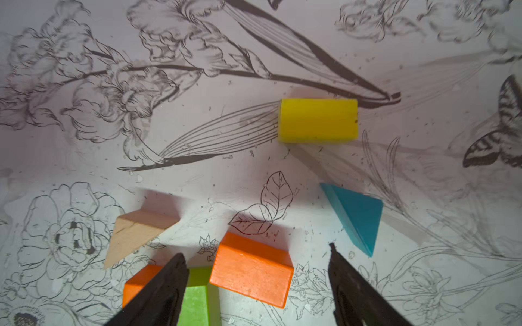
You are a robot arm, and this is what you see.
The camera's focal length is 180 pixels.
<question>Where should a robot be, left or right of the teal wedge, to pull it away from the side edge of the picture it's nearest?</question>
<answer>left</answer>
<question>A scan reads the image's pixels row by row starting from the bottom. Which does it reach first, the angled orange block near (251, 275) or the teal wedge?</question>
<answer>the angled orange block</answer>
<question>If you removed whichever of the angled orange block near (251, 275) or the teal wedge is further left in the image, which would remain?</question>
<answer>the teal wedge</answer>
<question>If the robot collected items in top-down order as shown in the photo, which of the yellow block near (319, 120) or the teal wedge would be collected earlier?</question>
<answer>the yellow block</answer>
